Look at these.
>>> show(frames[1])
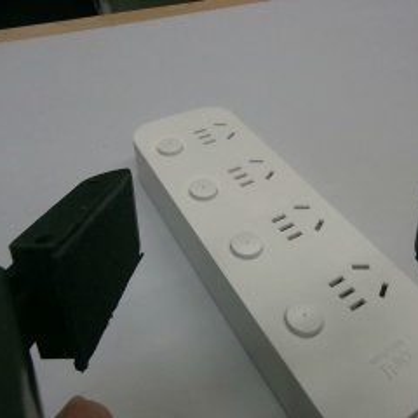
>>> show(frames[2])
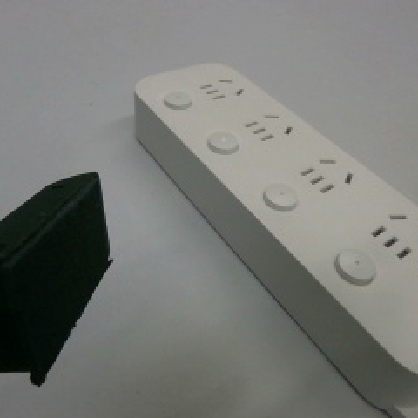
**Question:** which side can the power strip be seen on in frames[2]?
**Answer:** right

